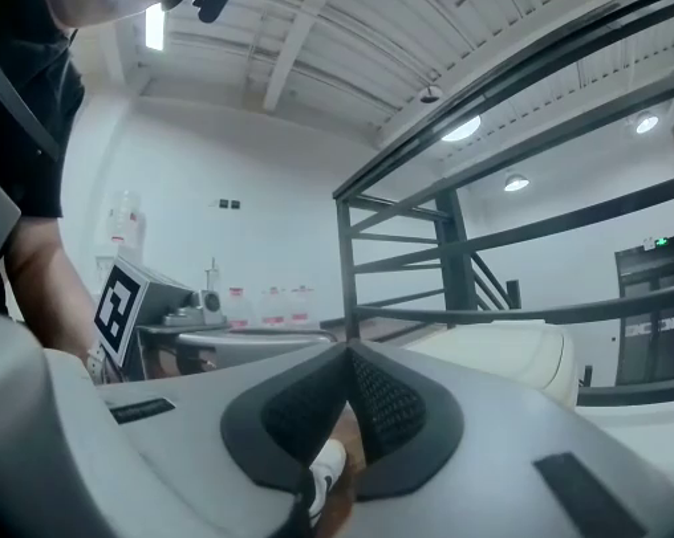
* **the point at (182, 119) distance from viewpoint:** 1.89 m
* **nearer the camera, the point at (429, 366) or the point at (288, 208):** the point at (429, 366)
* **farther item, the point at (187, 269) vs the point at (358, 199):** the point at (187, 269)
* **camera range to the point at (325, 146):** 2.86 m
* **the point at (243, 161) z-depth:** 2.27 m
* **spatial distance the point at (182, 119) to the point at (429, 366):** 3.45 m
